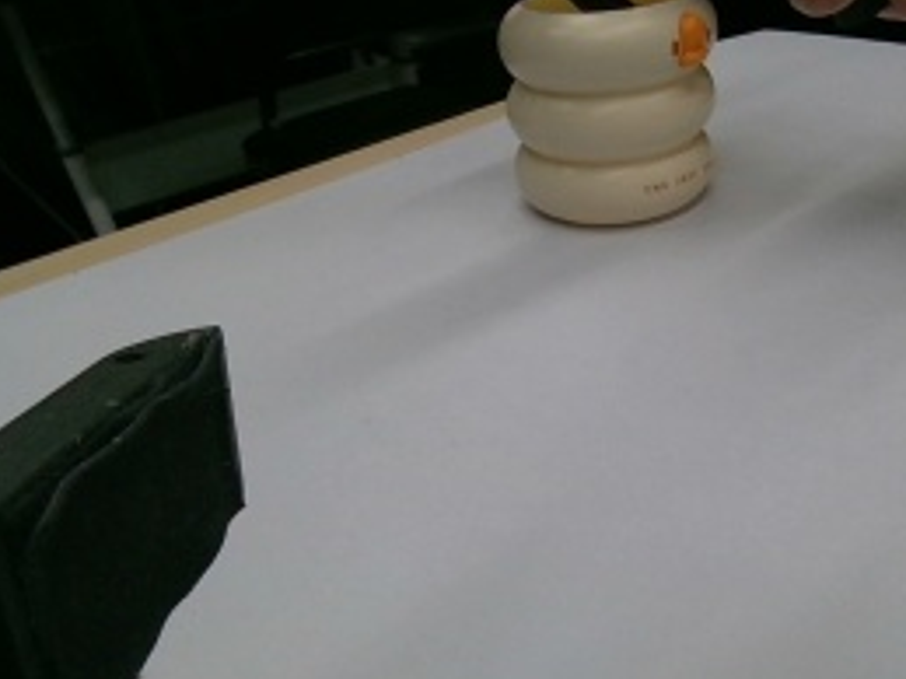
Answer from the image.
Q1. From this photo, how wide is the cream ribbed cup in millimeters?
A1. Maybe 96 mm.

